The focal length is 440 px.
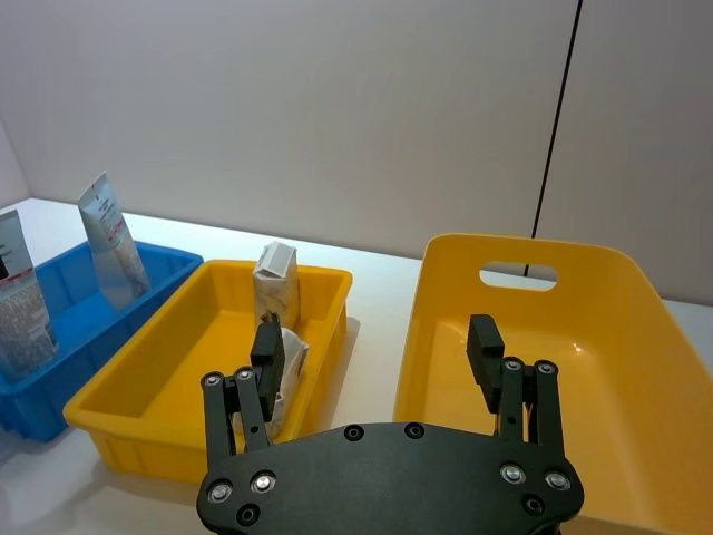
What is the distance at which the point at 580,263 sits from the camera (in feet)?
1.502

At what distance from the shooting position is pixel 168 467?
0.338m

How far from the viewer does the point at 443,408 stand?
416mm

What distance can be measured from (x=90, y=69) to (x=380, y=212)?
1.660 feet

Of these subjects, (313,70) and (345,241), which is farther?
(345,241)

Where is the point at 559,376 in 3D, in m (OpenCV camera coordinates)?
(0.209, 0.113, 0.452)

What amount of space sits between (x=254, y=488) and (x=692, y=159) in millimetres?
591

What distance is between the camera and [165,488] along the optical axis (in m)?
0.346

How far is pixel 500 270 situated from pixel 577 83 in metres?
0.257

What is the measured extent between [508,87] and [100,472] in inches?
22.44

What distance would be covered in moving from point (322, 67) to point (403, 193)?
0.200m

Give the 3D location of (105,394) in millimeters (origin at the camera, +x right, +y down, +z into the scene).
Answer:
(-203, 102, 348)

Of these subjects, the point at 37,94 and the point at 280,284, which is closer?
the point at 280,284

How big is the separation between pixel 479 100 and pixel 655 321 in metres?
0.317

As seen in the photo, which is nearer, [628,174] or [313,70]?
[628,174]

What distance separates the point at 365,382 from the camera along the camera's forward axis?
44.7 cm

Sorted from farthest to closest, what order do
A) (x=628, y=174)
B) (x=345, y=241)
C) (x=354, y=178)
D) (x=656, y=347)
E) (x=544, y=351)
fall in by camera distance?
(x=345, y=241) → (x=354, y=178) → (x=628, y=174) → (x=544, y=351) → (x=656, y=347)

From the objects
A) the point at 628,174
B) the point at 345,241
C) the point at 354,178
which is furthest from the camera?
the point at 345,241

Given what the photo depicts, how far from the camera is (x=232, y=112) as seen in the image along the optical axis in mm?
643

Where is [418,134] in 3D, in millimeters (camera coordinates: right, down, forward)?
(79, -175, 578)

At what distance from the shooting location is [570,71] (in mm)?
491

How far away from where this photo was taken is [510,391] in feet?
0.478

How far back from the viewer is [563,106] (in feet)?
1.674
